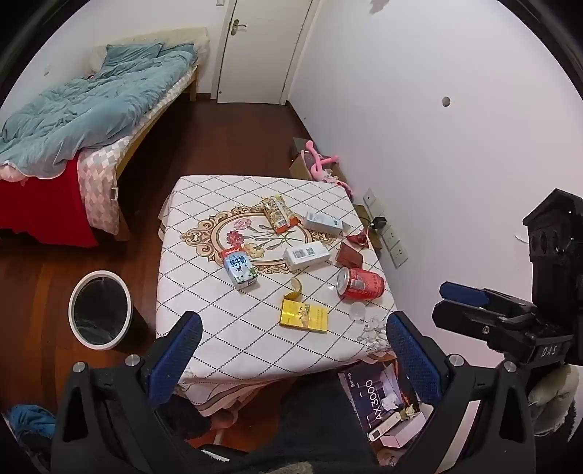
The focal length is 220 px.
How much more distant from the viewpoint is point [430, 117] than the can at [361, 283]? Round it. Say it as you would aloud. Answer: twenty-one centimetres
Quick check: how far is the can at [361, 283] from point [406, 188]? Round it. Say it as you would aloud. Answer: sixty-three centimetres
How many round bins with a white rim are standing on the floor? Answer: There is one round bin with a white rim on the floor.
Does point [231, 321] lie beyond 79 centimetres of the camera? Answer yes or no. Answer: no
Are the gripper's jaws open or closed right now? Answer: The gripper is open, with its two jaws spread well apart.
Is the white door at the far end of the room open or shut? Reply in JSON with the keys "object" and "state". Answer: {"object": "white door", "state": "shut"}
